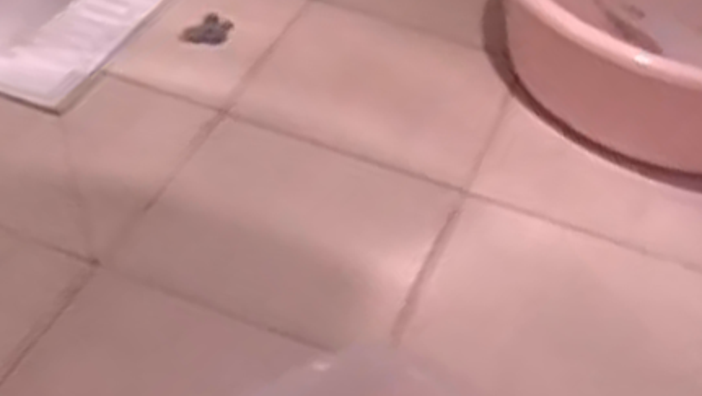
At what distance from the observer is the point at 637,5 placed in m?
1.536

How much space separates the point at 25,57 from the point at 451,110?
0.529m

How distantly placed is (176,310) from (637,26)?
2.337 ft

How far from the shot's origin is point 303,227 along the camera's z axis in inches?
49.89

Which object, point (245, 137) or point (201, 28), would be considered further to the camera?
point (201, 28)

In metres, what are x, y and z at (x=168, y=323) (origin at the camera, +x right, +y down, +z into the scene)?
(-0.169, 0.116, 1.128)

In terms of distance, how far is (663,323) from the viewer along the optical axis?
1.238 meters

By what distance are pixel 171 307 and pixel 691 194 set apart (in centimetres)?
61.6

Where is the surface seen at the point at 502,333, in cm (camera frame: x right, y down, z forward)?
(14.9, 13.3, 121.9)

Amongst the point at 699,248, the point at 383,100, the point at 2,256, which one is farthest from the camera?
the point at 383,100

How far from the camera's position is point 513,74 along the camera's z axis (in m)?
1.545

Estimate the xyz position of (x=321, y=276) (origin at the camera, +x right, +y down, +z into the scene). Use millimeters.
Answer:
(-29, 78, 1224)

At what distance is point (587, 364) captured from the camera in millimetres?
1219

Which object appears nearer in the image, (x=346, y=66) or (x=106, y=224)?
(x=106, y=224)

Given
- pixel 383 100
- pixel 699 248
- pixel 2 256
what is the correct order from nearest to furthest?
1. pixel 2 256
2. pixel 699 248
3. pixel 383 100

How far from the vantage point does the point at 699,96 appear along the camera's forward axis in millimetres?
1350

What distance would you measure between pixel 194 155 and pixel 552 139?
17.11 inches

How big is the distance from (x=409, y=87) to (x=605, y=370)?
0.465m

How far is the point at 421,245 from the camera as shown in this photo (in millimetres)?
1275

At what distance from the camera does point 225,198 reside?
1.279 m

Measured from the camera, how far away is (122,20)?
59.82 inches

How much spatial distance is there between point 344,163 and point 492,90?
0.268 m

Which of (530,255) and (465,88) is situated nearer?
(530,255)
